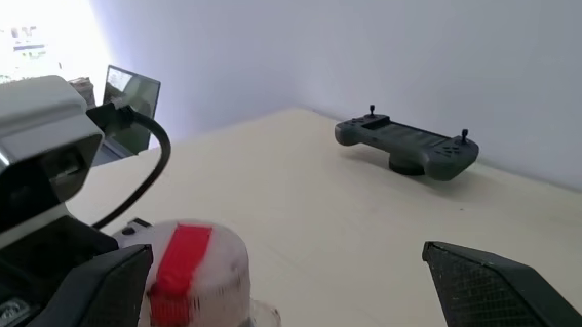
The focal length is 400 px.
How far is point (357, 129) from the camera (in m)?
0.628
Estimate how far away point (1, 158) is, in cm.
11.9
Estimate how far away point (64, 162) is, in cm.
13.7
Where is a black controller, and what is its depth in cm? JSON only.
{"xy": [406, 149], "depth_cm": 56.4}
